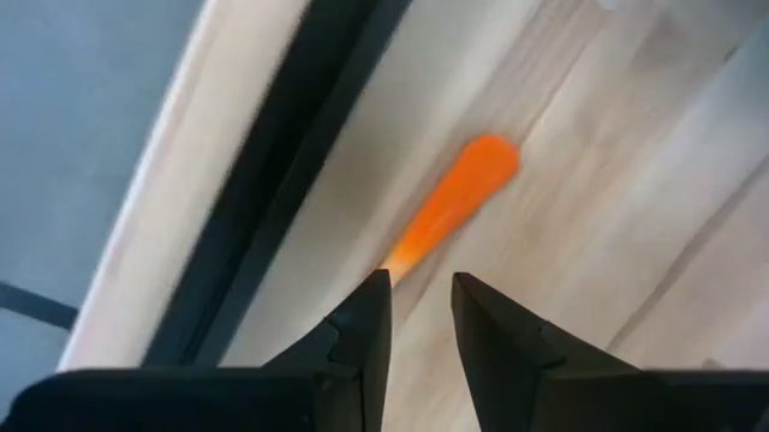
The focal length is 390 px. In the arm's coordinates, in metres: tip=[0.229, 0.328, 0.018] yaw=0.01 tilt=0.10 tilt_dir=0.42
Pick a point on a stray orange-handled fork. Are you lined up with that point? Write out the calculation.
Stray orange-handled fork: pixel (454, 197)
Going straight down, the gripper lands at: (414, 261)
Offset right in the picture: about 0.012 m
Offset up in the picture: about 0.022 m
Picture right, in the arm's axes = (cos(yaw), sin(yaw)) = (cos(0.01), sin(0.01)) = (1.000, 0.010)
Picture up, in the arm's axes = (-sin(yaw), cos(yaw)) = (-0.010, 1.000)
Move = offset right * picture right + offset up * picture up = 0.012 * (1.000, 0.010) + 0.022 * (-0.010, 1.000) = (0.012, 0.022) m
Goal = tip + move = (0.229, 0.328) + (0.012, 0.022) = (0.241, 0.350) m
Distance to move = sqrt(0.012^2 + 0.022^2) = 0.025 m
Lined up (within 0.02 m)? 0.025 >= 0.02, so no
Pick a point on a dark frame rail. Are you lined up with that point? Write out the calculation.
Dark frame rail: pixel (282, 180)
Going straight down, the gripper lands at: (414, 261)
Offset right in the picture: about -0.038 m
Offset up in the picture: about 0.030 m
Picture right, in the arm's axes = (cos(yaw), sin(yaw)) = (cos(0.01), sin(0.01)) = (1.000, 0.010)
Picture up, in the arm's axes = (-sin(yaw), cos(yaw)) = (-0.010, 1.000)
Move = offset right * picture right + offset up * picture up = -0.038 * (1.000, 0.010) + 0.030 * (-0.010, 1.000) = (-0.038, 0.030) m
Goal = tip + move = (0.229, 0.328) + (-0.038, 0.030) = (0.191, 0.358) m
Distance to move = sqrt((-0.038)^2 + 0.030^2) = 0.048 m
Lined up (within 0.02 m)? 0.048 >= 0.02, so no
